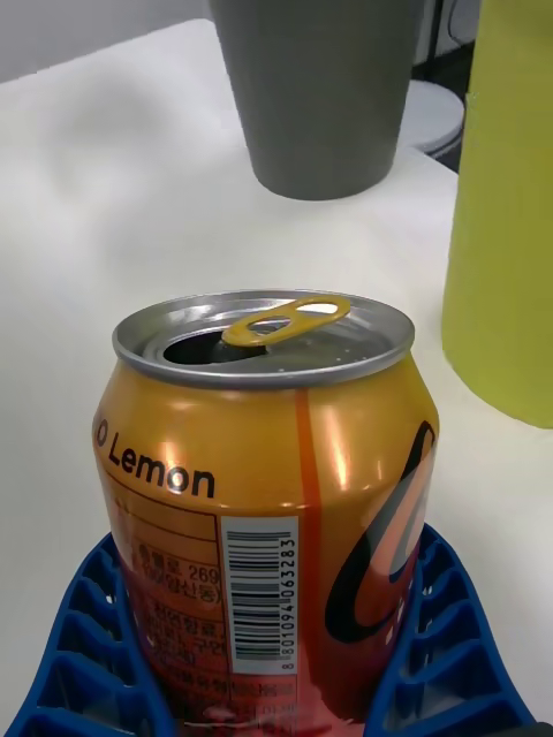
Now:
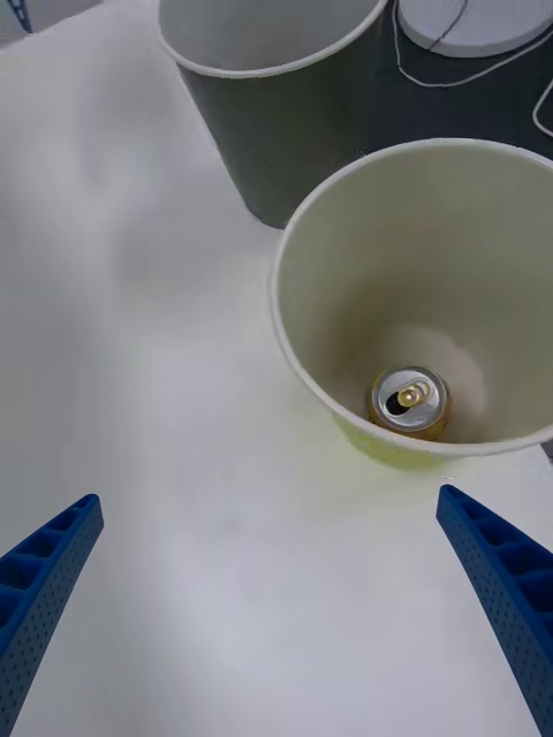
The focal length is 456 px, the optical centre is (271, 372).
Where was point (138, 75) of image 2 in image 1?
[126, 109]
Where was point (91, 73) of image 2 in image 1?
[72, 111]
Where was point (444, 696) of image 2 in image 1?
out of view
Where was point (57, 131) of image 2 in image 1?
[31, 153]
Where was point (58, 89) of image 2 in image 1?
[33, 123]
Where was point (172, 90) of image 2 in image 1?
[166, 116]
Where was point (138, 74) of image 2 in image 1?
[126, 109]
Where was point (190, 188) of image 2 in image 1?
[200, 185]
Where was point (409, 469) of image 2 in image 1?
out of view
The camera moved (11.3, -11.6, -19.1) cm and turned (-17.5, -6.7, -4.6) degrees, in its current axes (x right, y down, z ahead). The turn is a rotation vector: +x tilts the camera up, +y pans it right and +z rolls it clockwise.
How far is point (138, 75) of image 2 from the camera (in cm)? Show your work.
In image 1: (126, 109)
Lens distortion: too large to triangulate
Estimated depth ≈ 74.7 cm
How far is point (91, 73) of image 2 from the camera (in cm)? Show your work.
In image 1: (72, 111)
Lens distortion: too large to triangulate
Estimated depth ≈ 76.4 cm
